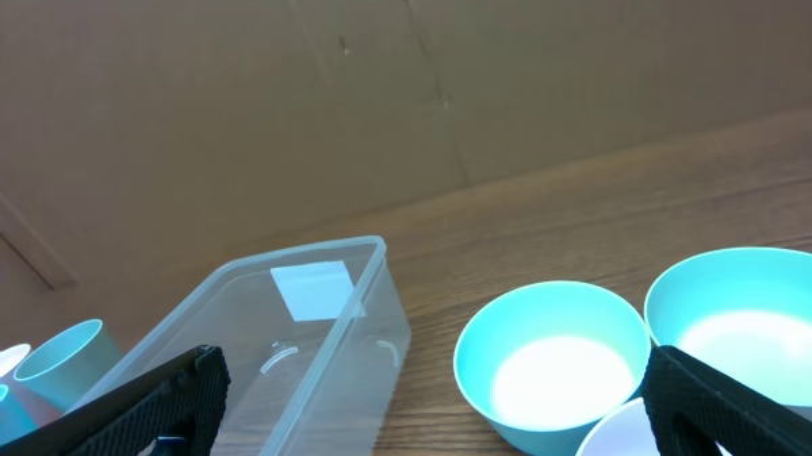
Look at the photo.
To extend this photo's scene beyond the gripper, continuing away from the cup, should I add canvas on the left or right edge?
left
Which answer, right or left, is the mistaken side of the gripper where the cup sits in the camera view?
left
